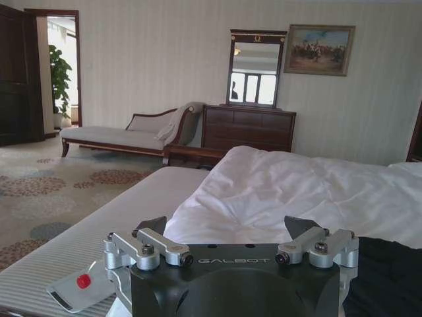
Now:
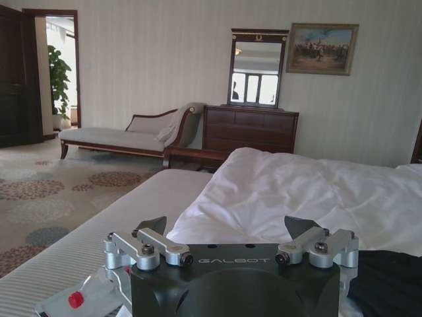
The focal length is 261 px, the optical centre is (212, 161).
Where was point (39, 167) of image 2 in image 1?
[40, 165]
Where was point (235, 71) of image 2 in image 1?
[234, 71]
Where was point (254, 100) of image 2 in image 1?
[253, 100]
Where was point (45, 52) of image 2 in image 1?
[46, 51]
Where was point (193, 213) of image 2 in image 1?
[190, 206]
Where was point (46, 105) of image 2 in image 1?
[47, 105]
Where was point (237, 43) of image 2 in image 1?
[235, 43]
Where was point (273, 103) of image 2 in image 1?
[271, 103]
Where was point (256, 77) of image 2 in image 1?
[256, 77]
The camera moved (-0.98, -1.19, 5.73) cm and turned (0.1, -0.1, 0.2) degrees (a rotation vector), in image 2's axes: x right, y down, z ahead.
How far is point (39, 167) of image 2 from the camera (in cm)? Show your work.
In image 1: (40, 165)
Lens distortion: small
With the camera's turn undone = (40, 165) rotated by (-0.1, 0.1, -0.2) degrees = (41, 166)
Disparity in x = 41 − 39 = 2 px, too small to triangulate
Estimated depth ≈ 306.7 cm
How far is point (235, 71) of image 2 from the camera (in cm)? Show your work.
In image 1: (234, 71)
Lens distortion: small
With the camera's turn undone = (234, 71) rotated by (-0.1, 0.1, -0.2) degrees = (234, 71)
Disparity in x = 234 − 235 = -1 px, too small to triangulate
Estimated depth ≈ 353.4 cm
